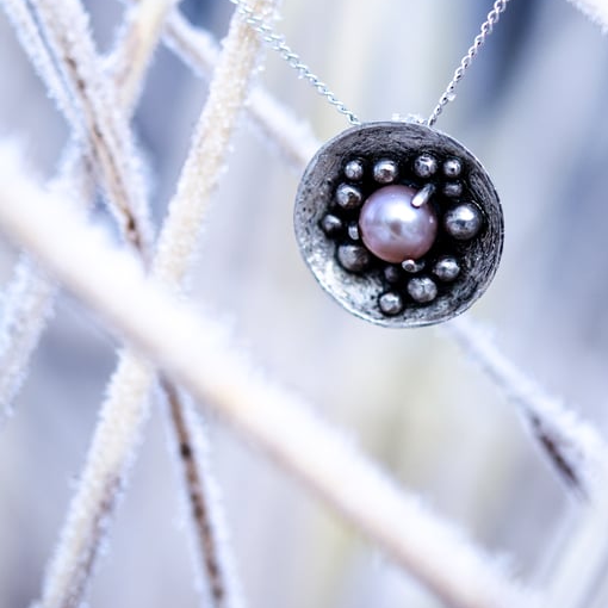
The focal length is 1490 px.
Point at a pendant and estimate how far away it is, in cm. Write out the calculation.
Pixel: (398, 224)
Endpoints: (315, 155), (482, 291)
Apparent span = √((482 − 315)² + (291 − 155)²) = 215 px
Real span ≈ 2.0 cm
Depth = focal length × real span / apparent span = 1490 × 2.0 / 215 = 13.9 cm
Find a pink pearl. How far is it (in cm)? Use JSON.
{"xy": [397, 224], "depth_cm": 13.5}
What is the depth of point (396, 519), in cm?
11.8
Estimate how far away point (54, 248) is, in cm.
11.7
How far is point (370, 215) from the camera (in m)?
0.136
